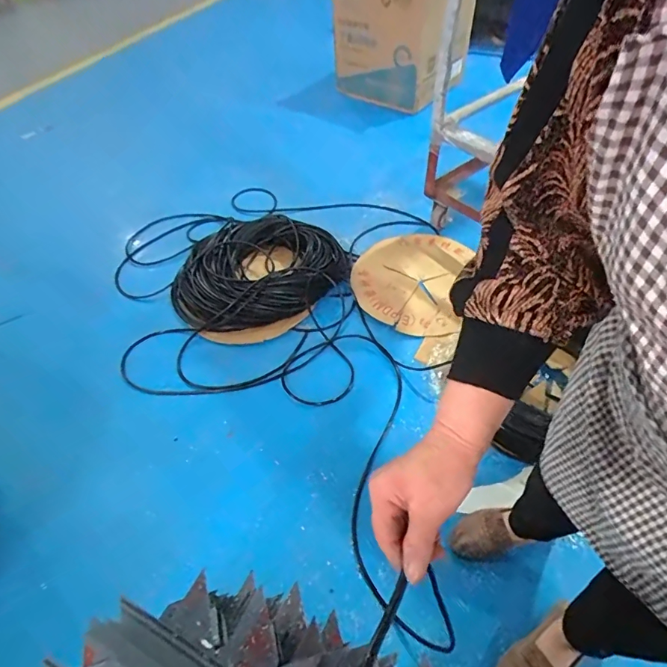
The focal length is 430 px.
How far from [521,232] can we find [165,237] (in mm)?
1560

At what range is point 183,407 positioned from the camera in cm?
119.2

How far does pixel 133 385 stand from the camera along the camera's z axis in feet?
4.013

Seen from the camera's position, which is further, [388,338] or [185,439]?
[388,338]

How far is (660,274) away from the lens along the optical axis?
19.9cm

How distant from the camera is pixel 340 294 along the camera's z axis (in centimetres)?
140.3

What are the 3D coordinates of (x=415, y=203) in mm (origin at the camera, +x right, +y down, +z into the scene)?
(343, -546, 1823)

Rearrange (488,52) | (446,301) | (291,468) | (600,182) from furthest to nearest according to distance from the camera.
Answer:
(488,52) > (446,301) > (291,468) > (600,182)

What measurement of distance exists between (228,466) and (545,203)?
3.298 ft

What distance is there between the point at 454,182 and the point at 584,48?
54.60 inches

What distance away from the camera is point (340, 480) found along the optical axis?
104.7 centimetres

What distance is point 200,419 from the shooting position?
1184mm

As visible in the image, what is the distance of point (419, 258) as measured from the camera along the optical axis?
1515mm

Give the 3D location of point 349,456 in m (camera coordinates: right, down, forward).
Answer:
(0.040, 0.313, 1.084)

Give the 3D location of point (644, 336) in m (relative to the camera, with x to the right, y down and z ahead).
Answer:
(0.171, 0.002, 0.237)

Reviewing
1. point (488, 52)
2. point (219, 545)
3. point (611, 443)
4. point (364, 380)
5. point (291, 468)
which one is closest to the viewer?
point (611, 443)

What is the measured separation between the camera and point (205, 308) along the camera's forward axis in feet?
4.399

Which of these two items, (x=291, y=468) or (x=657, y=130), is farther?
(x=291, y=468)

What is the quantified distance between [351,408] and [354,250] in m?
0.625

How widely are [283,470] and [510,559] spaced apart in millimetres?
555

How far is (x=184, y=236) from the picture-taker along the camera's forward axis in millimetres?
1644

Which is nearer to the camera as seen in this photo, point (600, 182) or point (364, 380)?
point (600, 182)

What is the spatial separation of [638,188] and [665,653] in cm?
74.0
